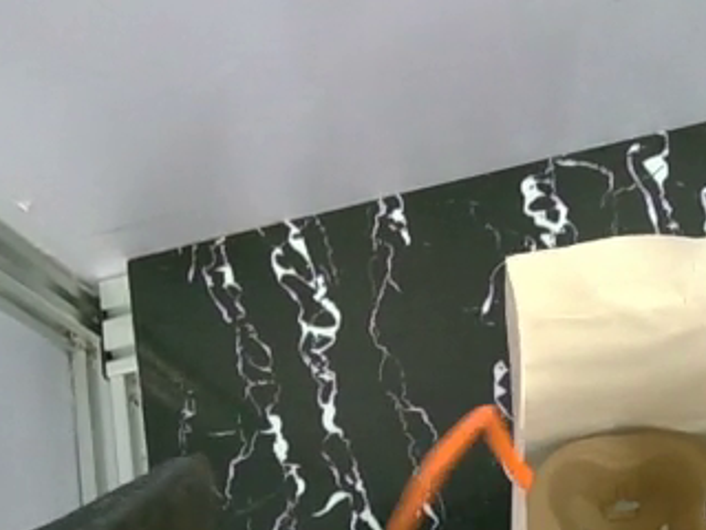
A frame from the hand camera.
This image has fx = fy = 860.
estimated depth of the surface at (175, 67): 0.432 metres
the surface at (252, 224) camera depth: 0.577 metres
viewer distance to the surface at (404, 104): 0.483 metres
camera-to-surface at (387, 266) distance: 0.549 metres
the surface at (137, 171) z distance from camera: 0.505 metres
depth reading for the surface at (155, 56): 0.424 metres
